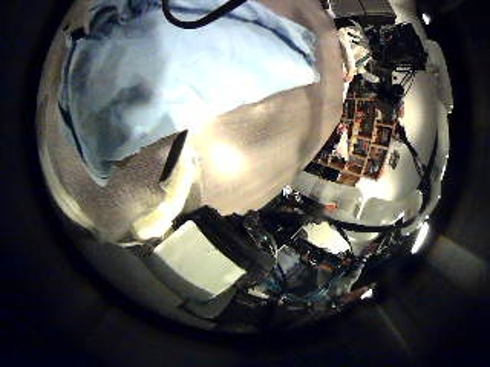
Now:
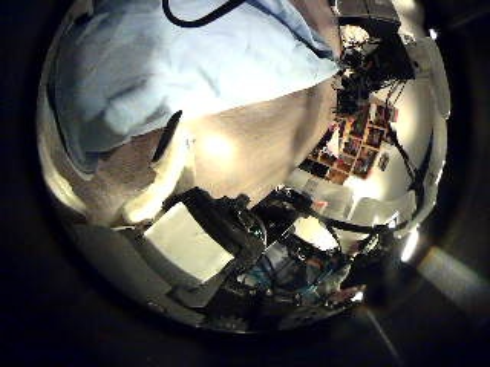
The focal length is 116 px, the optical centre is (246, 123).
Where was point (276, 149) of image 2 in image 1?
[278, 153]
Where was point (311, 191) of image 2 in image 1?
[319, 194]
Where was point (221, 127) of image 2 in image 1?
[224, 134]
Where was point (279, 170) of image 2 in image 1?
[284, 174]
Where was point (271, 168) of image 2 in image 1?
[276, 173]
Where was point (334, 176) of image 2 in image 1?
[346, 180]
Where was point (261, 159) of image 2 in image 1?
[264, 163]
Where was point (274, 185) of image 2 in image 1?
[281, 189]
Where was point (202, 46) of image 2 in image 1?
[203, 65]
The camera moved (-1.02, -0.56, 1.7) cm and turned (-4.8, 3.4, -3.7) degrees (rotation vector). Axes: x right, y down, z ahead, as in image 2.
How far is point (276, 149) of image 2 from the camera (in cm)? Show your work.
In image 1: (278, 153)
Lens distortion: small
Corrected for the turn = (278, 153) rotated by (4.8, -3.4, 3.7) degrees = (269, 144)
Parallax in x = 269 − 276 = -7 px, too small to triangulate
Depth by eye ≈ 23.5 cm
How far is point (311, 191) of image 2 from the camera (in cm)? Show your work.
In image 1: (319, 194)
Lens distortion: too large to triangulate
Depth by eye ≈ 36.1 cm
